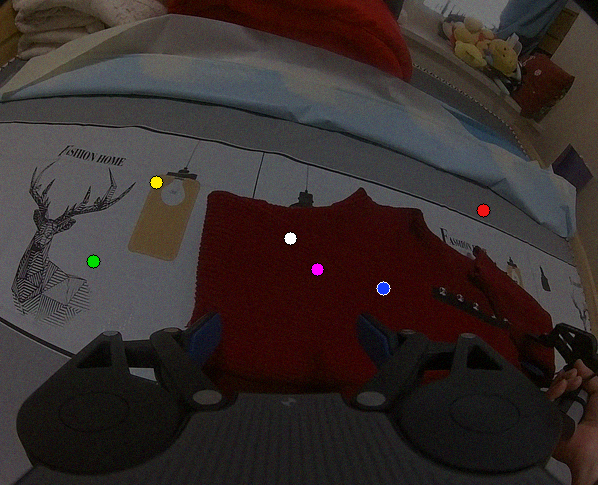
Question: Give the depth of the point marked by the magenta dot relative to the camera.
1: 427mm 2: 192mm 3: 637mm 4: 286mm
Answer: 4

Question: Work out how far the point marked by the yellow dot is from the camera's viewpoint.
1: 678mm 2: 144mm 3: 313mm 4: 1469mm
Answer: 3

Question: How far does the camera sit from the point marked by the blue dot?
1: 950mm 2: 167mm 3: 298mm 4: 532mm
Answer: 3

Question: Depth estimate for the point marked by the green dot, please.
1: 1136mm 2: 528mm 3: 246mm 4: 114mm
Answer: 3

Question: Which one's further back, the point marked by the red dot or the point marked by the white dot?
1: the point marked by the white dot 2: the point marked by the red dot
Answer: 2

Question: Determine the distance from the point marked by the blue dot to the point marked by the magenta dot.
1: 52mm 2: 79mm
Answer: 2

